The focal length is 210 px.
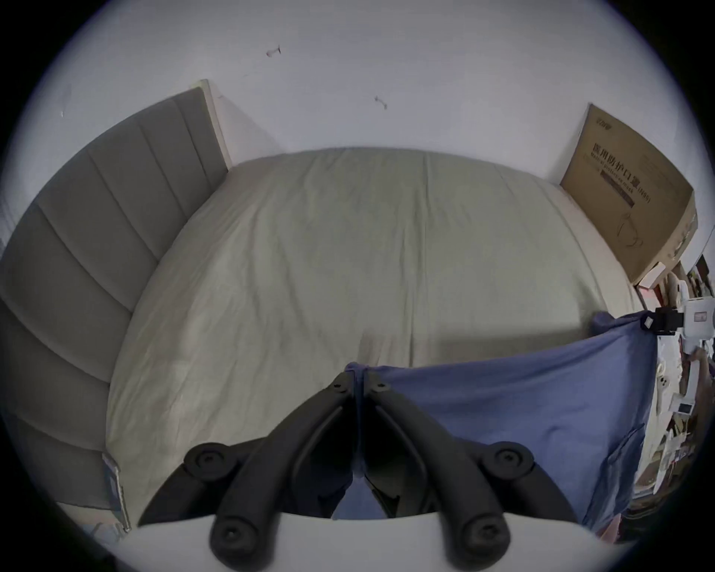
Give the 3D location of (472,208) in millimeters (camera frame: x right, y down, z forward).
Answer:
(268, -183, 426)

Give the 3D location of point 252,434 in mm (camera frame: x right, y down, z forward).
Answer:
(-126, 176, 194)

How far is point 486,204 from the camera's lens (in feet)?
1.446

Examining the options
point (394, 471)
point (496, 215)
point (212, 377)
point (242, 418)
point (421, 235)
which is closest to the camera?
point (394, 471)

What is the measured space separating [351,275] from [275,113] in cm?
67.8

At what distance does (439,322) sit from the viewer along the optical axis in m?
0.273

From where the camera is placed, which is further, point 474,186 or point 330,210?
point 474,186

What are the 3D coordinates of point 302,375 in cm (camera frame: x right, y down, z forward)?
(-6.8, 10.8, 23.7)

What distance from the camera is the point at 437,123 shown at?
560 millimetres

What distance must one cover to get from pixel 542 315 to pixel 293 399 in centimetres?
40.2

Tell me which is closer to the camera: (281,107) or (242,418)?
(242,418)

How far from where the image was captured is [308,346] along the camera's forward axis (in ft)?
0.849

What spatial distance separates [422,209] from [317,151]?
1.561 ft

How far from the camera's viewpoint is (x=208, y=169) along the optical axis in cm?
51.4

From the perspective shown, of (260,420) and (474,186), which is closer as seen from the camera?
(260,420)

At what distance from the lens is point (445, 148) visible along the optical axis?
63.4 cm

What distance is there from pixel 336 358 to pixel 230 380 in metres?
0.147

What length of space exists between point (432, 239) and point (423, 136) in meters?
0.520

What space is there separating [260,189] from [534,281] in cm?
67.4

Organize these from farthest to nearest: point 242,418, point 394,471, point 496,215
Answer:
point 496,215 → point 242,418 → point 394,471

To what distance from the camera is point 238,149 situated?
0.626 metres

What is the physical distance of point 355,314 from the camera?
0.929 ft

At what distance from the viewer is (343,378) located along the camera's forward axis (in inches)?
3.93
